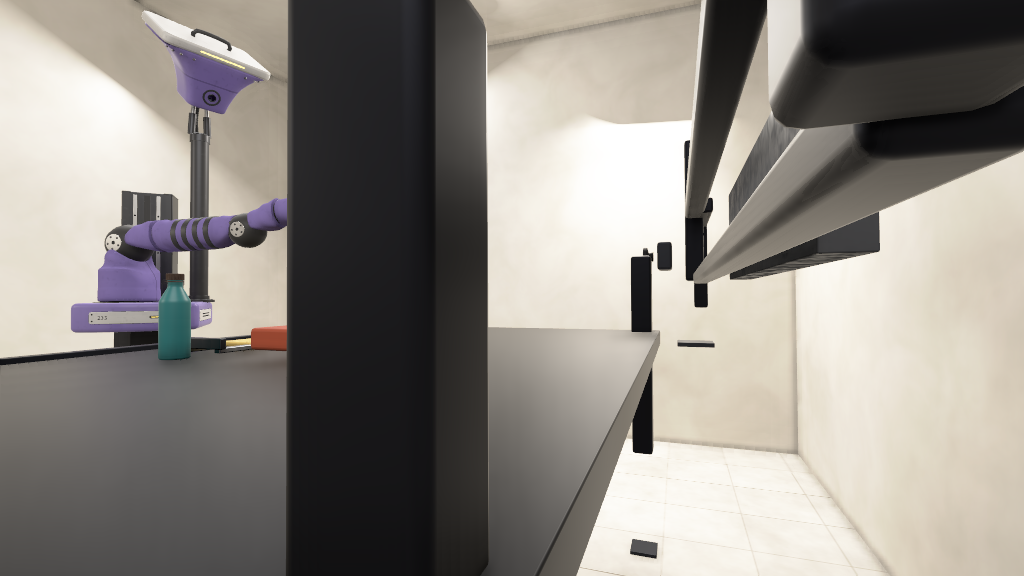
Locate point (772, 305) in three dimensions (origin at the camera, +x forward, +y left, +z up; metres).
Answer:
(2.714, -1.512, -0.102)

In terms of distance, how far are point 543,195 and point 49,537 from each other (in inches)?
120.74

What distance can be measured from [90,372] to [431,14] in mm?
979

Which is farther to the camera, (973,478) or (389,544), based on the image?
(973,478)

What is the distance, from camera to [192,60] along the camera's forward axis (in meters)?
1.423

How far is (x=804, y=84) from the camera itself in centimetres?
12.0

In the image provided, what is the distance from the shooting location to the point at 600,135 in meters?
3.062

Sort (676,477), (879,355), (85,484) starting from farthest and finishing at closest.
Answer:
(676,477) > (879,355) > (85,484)

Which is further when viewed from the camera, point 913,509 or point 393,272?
point 913,509

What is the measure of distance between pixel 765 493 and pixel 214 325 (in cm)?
350.6

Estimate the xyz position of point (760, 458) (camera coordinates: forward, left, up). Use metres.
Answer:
(2.599, -1.381, -0.948)

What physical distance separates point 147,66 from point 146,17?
192.2 cm

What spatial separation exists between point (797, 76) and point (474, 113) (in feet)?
0.441

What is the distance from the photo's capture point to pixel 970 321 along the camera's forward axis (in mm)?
1081

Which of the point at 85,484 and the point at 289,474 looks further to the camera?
the point at 85,484

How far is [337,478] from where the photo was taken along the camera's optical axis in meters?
0.182

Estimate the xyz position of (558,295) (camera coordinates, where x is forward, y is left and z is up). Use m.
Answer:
(3.140, -0.312, -0.050)

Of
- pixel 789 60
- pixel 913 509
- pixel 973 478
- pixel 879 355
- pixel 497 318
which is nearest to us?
pixel 789 60

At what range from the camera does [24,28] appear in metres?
2.336

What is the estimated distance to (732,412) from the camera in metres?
2.776

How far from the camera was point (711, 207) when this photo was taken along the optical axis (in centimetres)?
152.5

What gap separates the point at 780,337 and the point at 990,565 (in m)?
1.781

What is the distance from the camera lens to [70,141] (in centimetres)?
250.9
